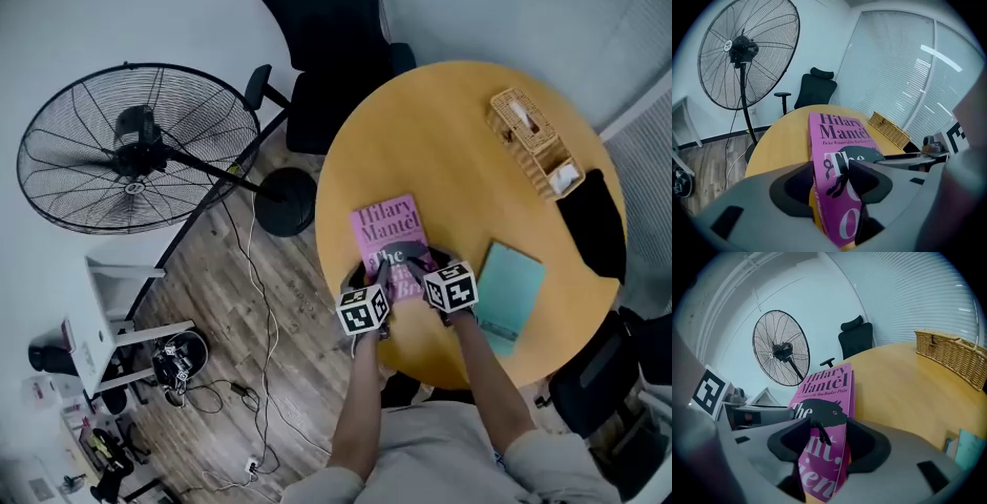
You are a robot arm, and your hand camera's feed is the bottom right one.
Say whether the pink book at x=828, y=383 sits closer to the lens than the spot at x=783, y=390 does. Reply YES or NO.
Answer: YES.
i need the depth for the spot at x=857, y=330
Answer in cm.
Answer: Its depth is about 81.4cm.
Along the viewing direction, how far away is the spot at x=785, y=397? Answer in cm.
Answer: About 141.2cm from the camera.
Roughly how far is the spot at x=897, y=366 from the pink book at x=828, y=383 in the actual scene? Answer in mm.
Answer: Close to 248mm.
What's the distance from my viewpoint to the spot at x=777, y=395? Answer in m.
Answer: Estimated at 1.369m.
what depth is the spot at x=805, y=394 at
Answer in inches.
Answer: It's about 5.9in away.
